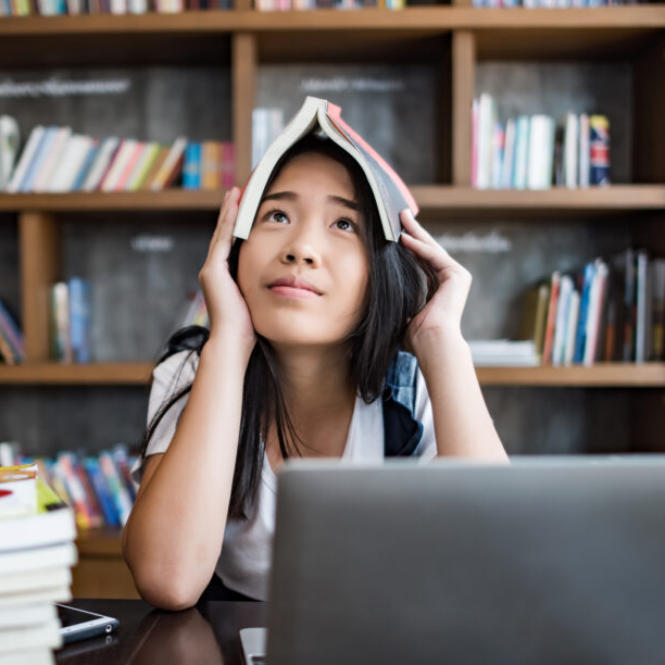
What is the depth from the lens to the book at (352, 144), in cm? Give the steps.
Edge pixels: (237, 207), (418, 207)
Real span across the line of sight ≈ 18.0 cm
Span in the image = 418 - 237 = 181 px
Focal length ≈ 930 px
Distance = focal length · real span / span in the image = 930 · 18.0 / 181 = 92.5 cm
